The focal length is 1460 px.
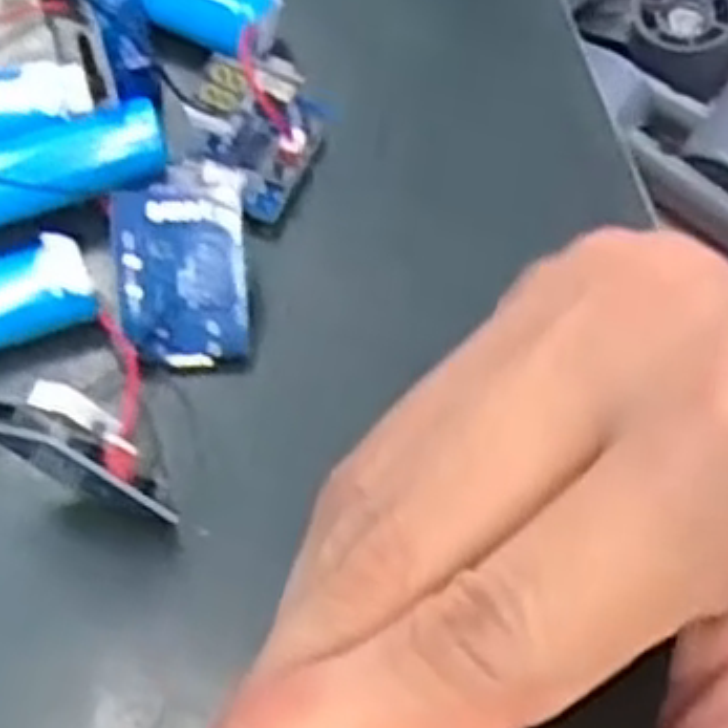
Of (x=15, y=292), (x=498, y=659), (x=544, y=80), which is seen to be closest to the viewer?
(x=498, y=659)

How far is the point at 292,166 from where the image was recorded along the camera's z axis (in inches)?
10.57

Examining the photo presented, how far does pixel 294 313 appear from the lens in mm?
269

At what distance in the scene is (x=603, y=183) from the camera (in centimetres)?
27.4

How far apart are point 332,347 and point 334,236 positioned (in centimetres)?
2.1

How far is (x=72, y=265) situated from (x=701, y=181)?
20.56 inches

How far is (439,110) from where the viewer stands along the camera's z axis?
278mm

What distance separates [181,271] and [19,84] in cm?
4.9

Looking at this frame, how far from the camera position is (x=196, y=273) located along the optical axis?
25.3 centimetres

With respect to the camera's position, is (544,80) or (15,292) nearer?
(15,292)

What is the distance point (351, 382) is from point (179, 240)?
4.2 cm

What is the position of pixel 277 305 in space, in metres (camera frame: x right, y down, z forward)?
(-0.016, -0.011, 0.269)

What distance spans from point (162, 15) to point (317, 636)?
147mm

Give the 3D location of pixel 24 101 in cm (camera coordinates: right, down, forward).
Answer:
(-6.2, -4.8, 26.4)

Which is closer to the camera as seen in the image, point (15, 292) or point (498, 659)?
point (498, 659)

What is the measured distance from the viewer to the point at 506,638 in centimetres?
16.3

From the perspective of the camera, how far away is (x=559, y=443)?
0.568 ft

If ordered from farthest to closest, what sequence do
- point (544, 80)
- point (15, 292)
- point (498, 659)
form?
point (544, 80), point (15, 292), point (498, 659)

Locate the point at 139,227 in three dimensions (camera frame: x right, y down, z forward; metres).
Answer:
(-0.038, -0.023, 0.249)

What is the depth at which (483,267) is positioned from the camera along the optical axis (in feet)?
0.892

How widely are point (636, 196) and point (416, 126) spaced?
4.4cm

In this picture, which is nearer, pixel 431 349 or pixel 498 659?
pixel 498 659

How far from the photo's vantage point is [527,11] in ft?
0.920
